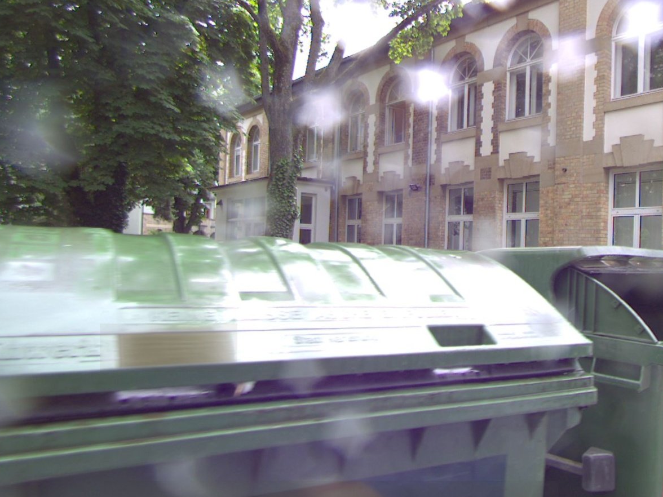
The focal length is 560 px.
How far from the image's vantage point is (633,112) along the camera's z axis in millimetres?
10269

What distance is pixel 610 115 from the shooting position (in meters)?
10.7

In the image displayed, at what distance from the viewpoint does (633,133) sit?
10111mm

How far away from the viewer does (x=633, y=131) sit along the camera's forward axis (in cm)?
1011

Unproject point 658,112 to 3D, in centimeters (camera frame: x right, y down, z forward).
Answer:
(678, -256, 984)

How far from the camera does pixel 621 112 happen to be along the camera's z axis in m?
10.5

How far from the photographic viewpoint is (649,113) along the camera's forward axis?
32.6 feet

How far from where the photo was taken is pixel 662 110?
9714 millimetres

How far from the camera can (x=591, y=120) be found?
10986 mm

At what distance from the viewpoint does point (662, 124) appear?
9648 mm
